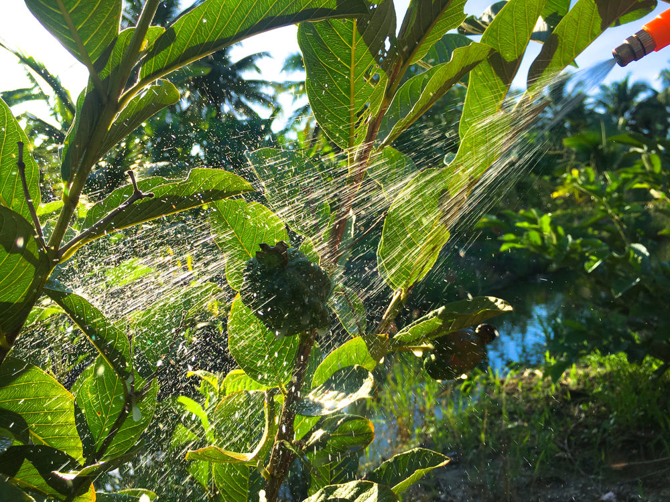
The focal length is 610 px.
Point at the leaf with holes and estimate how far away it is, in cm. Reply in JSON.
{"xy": [162, 199], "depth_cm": 46.8}
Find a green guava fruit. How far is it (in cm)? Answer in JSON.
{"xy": [286, 290], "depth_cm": 41.9}
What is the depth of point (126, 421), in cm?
50.1
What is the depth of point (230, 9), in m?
0.423
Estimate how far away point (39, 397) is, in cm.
44.3
